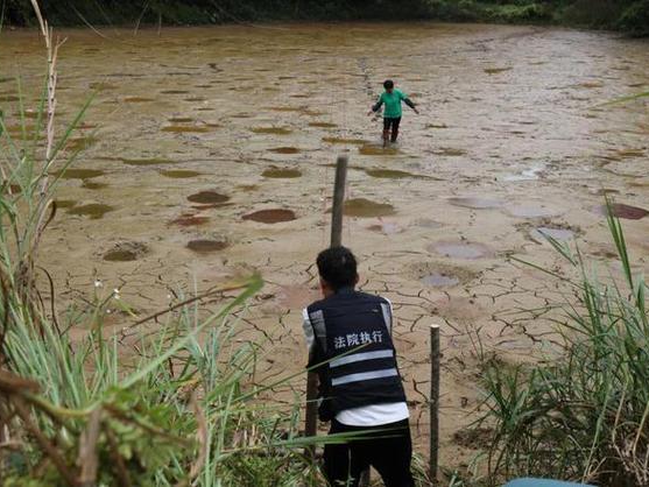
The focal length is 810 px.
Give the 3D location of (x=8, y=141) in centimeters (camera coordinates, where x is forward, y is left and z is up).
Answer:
(167, 65, 21)

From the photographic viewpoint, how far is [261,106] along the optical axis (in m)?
11.7

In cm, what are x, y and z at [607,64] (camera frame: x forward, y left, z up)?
(1802, -627, 396)

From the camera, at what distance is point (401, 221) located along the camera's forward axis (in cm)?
652

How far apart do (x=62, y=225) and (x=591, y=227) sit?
410cm

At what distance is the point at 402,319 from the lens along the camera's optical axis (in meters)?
4.66

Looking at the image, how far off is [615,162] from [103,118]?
6142mm

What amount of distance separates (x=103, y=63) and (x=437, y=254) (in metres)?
11.5

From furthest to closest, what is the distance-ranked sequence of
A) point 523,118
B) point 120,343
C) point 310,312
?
point 523,118 > point 120,343 > point 310,312

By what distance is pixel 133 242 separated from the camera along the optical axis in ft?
19.3

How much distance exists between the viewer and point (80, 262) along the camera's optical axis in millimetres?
5459

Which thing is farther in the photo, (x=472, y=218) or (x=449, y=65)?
(x=449, y=65)

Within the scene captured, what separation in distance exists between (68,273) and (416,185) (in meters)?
3.56

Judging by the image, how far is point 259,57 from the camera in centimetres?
1776

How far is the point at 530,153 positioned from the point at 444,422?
238 inches

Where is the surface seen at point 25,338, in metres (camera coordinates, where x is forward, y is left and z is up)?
(1.24, 0.46, -0.15)

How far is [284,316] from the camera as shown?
4686 millimetres

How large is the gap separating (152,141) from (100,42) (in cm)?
1060

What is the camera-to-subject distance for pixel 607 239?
239 inches

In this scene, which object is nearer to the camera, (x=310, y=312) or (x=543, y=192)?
(x=310, y=312)

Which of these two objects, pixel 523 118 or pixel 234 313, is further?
pixel 523 118

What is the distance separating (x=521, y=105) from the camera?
12.5m

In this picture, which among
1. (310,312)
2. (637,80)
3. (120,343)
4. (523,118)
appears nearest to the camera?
(310,312)
